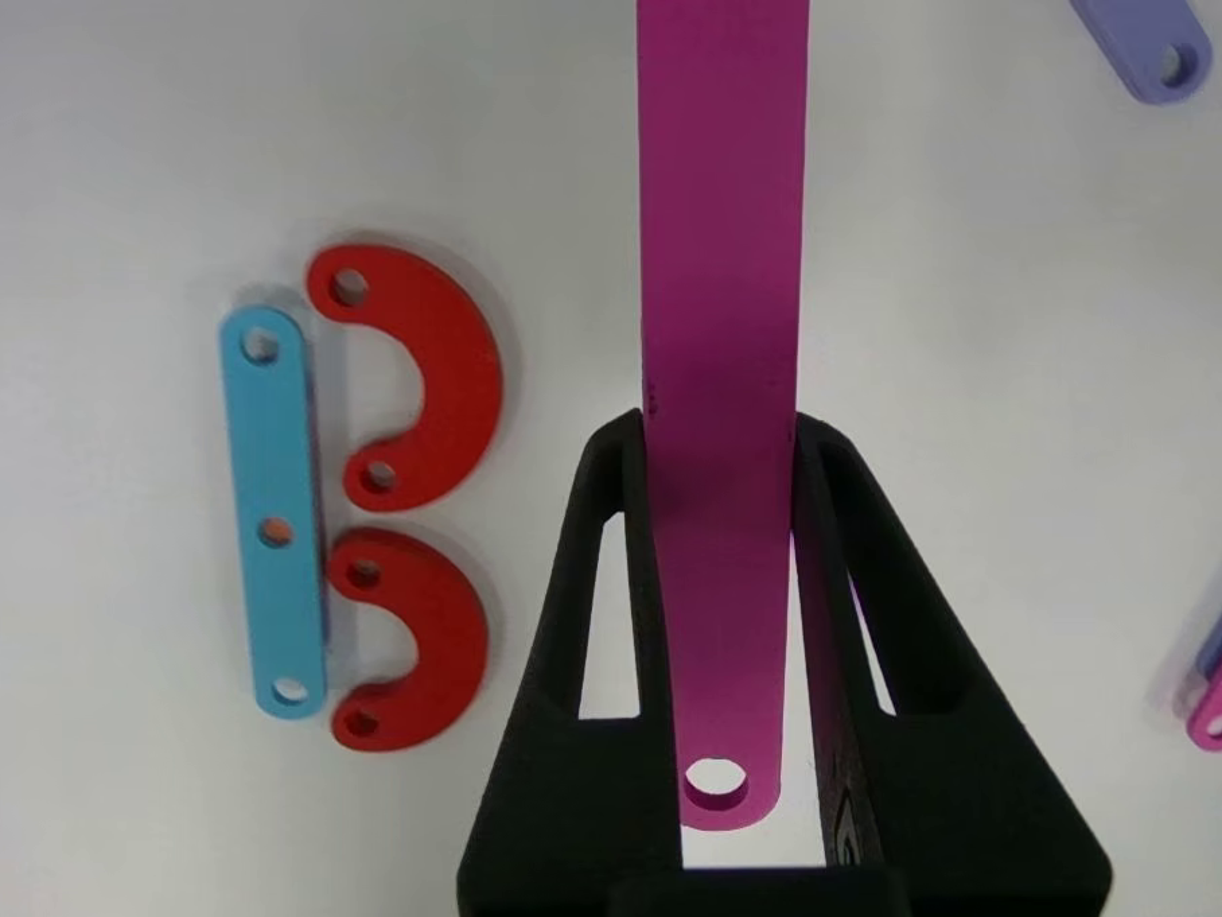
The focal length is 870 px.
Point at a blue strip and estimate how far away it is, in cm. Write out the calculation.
Location: (267, 385)
Edge pixels: (237, 516), (317, 508)
Apparent size = √((317 - 237)² + (516 - 508)²) = 80 px
True size ≈ 2.1 cm
Depth = focal length × true size / apparent size = 870 × 2.1 / 80 = 22.8 cm
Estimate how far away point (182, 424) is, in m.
0.233
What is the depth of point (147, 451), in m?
0.235
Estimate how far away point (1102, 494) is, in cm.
25.7
